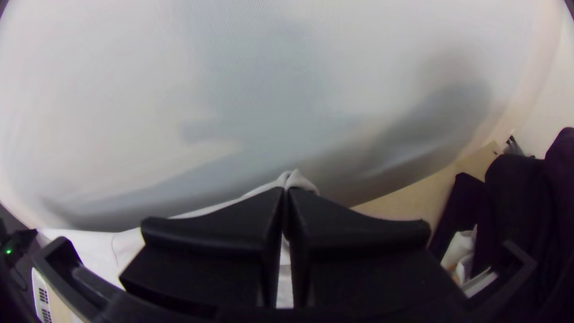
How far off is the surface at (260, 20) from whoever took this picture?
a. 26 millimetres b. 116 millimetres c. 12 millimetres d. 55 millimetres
b
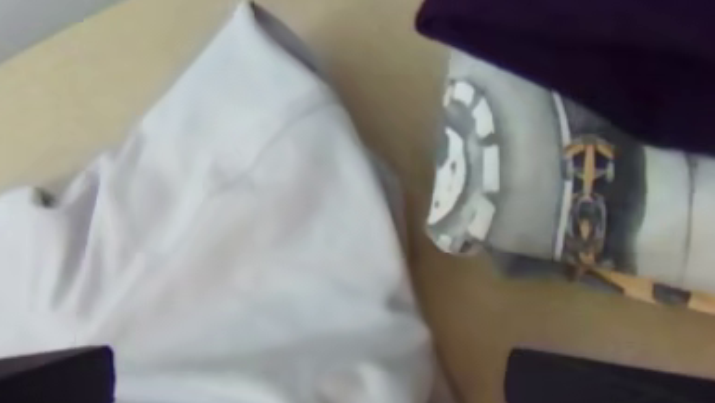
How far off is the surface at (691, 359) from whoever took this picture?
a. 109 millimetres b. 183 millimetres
b
